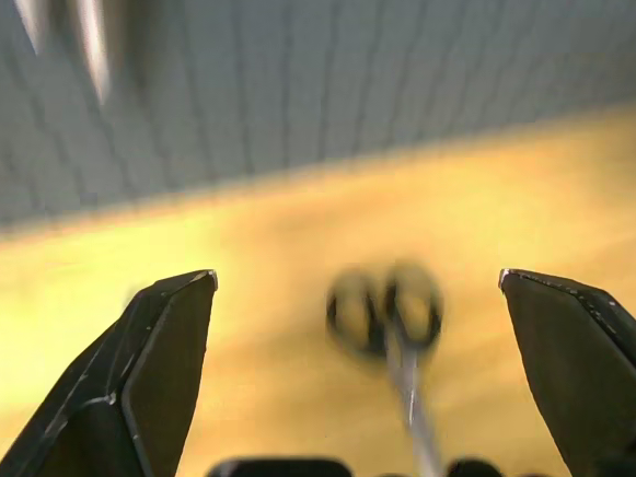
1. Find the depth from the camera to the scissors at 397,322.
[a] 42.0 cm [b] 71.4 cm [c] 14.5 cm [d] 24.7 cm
[d] 24.7 cm
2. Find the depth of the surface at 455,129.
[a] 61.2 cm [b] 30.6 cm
[b] 30.6 cm
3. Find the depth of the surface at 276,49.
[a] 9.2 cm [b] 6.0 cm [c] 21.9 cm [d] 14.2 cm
[c] 21.9 cm
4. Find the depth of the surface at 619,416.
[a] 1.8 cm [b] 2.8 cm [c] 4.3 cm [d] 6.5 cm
[d] 6.5 cm
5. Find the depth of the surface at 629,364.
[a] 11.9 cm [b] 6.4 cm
[b] 6.4 cm
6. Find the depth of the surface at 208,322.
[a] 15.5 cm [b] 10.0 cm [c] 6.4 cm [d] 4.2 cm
[b] 10.0 cm
